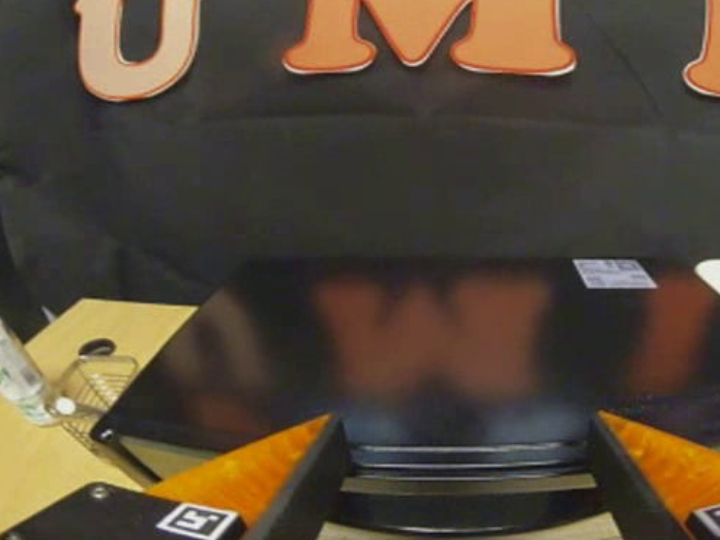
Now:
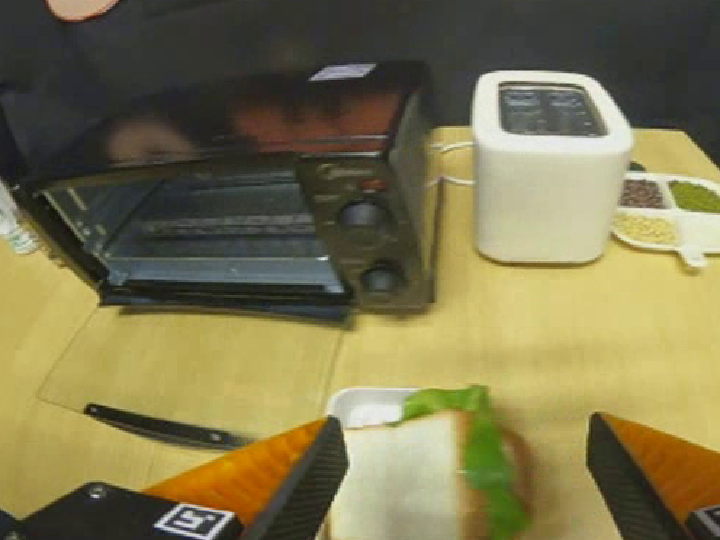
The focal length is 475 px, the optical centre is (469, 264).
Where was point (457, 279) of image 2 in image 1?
hidden
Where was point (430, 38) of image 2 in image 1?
[574, 206]
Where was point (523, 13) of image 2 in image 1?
[665, 176]
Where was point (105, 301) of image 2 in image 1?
out of view
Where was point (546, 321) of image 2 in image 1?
out of view
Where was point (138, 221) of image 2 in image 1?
hidden
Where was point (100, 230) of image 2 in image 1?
hidden
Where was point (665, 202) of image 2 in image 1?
out of view
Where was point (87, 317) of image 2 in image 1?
out of view
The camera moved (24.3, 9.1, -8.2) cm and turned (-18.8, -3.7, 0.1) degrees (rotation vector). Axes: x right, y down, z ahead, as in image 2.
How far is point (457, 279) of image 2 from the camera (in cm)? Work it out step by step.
In image 1: hidden, so can't triangulate
Depth by eye ≈ 43.8 cm
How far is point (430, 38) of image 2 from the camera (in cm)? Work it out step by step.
In image 1: (574, 206)
Lens distortion: too large to triangulate
Depth by eye ≈ 66.4 cm
